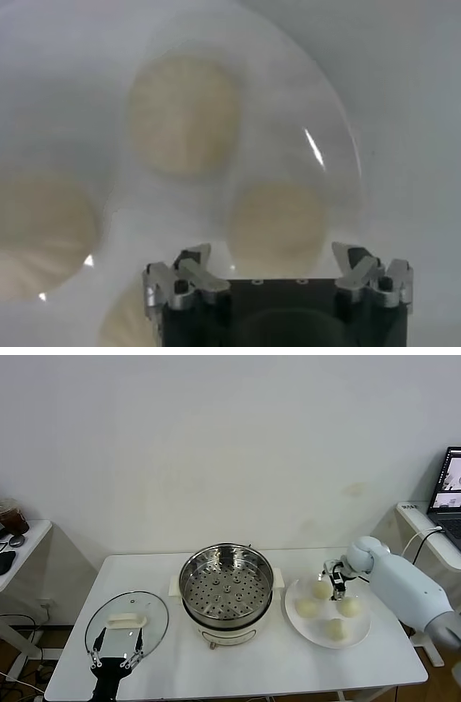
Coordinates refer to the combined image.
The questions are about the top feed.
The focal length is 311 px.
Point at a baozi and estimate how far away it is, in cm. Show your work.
Location: (277, 215)
Edge pixels: (228, 229), (327, 229)
Size in the image = 327 - 228 = 99 px
Real size ≈ 8.8 cm
Depth = focal length * real size / size in the image = 311 * 8.8 / 99 = 27.6 cm
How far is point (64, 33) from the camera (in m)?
0.202
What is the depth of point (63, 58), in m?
0.204
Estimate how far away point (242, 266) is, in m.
0.255
